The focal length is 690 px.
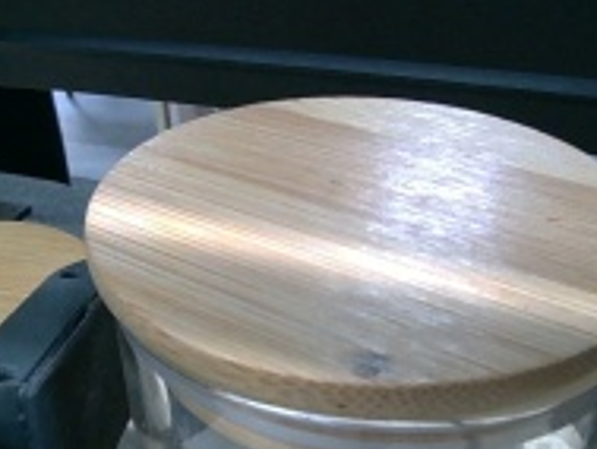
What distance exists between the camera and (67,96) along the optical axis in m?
2.328

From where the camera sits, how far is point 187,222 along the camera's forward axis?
69 mm

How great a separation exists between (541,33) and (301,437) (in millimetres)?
149

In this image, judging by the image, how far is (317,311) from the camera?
5.7cm

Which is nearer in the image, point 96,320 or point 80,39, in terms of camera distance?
point 96,320

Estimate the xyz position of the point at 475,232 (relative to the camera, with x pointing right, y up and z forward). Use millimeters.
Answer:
(17, -1, 67)

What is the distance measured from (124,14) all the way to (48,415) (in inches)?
6.75

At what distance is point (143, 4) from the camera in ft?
0.688

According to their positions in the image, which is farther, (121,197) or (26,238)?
(26,238)

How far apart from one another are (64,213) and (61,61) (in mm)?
1549

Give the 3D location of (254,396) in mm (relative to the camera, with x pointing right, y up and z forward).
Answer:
(-3, -14, 53)

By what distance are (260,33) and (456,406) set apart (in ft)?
0.548

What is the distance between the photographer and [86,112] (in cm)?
222.9

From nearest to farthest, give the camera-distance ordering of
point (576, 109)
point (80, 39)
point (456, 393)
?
1. point (456, 393)
2. point (576, 109)
3. point (80, 39)

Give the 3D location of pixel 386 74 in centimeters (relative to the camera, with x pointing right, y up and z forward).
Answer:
(2.5, 4.2, 19.3)

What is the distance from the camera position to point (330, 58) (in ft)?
0.650

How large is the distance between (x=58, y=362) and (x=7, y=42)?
19.4 centimetres

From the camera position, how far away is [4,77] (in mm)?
244

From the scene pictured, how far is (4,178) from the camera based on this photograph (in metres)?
1.851

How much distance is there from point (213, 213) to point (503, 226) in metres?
0.029

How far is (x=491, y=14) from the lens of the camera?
17.6 centimetres

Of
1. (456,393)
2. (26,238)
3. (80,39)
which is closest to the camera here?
(456,393)
